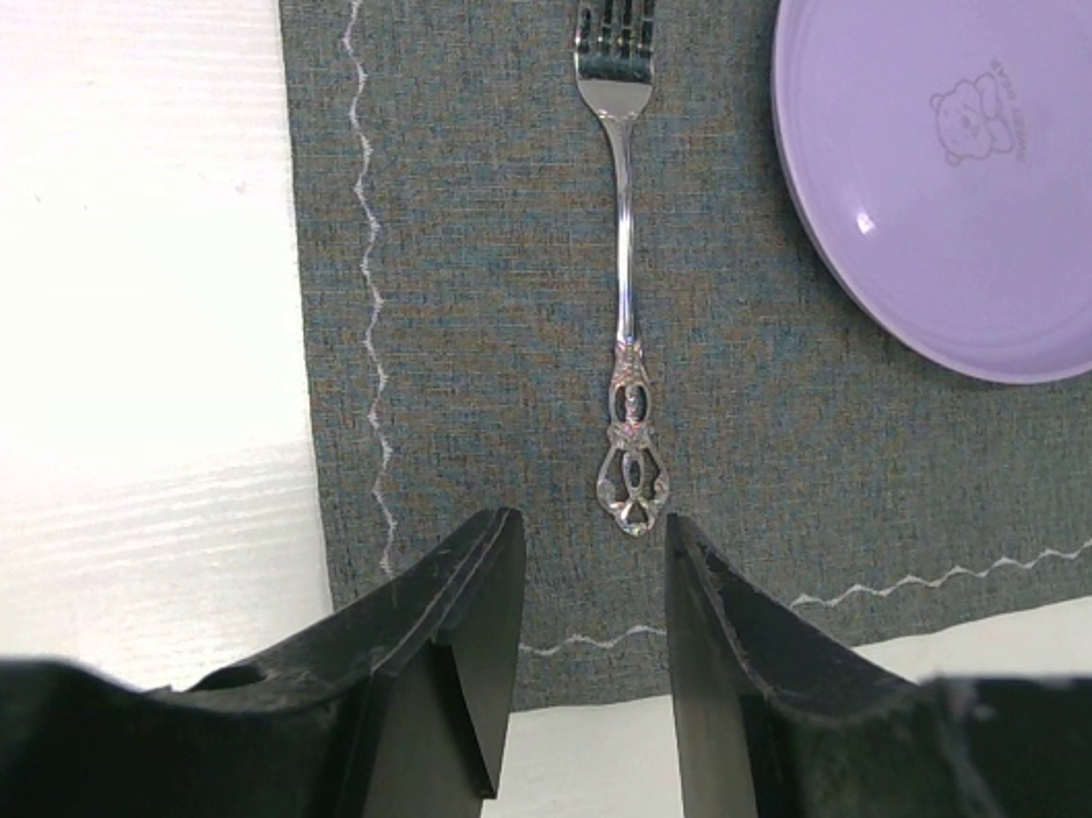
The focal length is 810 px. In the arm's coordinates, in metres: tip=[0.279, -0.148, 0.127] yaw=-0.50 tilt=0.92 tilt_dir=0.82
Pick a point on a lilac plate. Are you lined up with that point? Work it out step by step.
Lilac plate: pixel (1004, 102)
Going straight down, the gripper lands at: (498, 481)
Offset right in the picture ≈ 0.193 m
Offset up in the picture ≈ 0.143 m
Picture right, in the arm's axes = (cos(yaw), sin(yaw)) = (cos(-0.50), sin(-0.50)) = (0.878, -0.479)
Picture up, in the arm's axes = (-sin(yaw), cos(yaw)) = (0.479, 0.878)
Move = offset right * picture right + offset up * picture up = 0.193 * (0.878, -0.479) + 0.143 * (0.479, 0.878) = (0.238, 0.033) m
Goal = tip + move = (0.279, -0.148) + (0.238, 0.033) = (0.517, -0.115) m
Length of the move = sqrt(0.238^2 + 0.033^2) = 0.240 m
Lined up (within 0.02 m)? 0.240 >= 0.02, so no
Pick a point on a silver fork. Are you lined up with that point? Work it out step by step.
Silver fork: pixel (614, 34)
Going straight down, the gripper lands at: (498, 481)
Offset right in the picture ≈ 0.036 m
Offset up in the picture ≈ 0.146 m
Picture right, in the arm's axes = (cos(yaw), sin(yaw)) = (cos(-0.50), sin(-0.50)) = (0.878, -0.479)
Picture up, in the arm's axes = (-sin(yaw), cos(yaw)) = (0.479, 0.878)
Move = offset right * picture right + offset up * picture up = 0.036 * (0.878, -0.479) + 0.146 * (0.479, 0.878) = (0.102, 0.111) m
Goal = tip + move = (0.279, -0.148) + (0.102, 0.111) = (0.381, -0.037) m
Length of the move = sqrt(0.102^2 + 0.111^2) = 0.151 m
Lined up (within 0.02 m)? 0.151 >= 0.02, so no
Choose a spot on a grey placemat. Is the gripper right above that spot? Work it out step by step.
Grey placemat: pixel (888, 488)
Going straight down, the gripper lands at: (498, 481)
Offset right in the picture ≈ 0.146 m
Offset up in the picture ≈ -0.005 m
Picture right, in the arm's axes = (cos(yaw), sin(yaw)) = (cos(-0.50), sin(-0.50)) = (0.878, -0.479)
Picture up, in the arm's axes = (-sin(yaw), cos(yaw)) = (0.479, 0.878)
Move = offset right * picture right + offset up * picture up = 0.146 * (0.878, -0.479) + (-0.005) * (0.479, 0.878) = (0.126, -0.074) m
Goal = tip + move = (0.279, -0.148) + (0.126, -0.074) = (0.405, -0.222) m
Length of the move = sqrt(0.126^2 + (-0.074)^2) = 0.146 m
Lined up (within 0.02 m)? 0.146 >= 0.02, so no
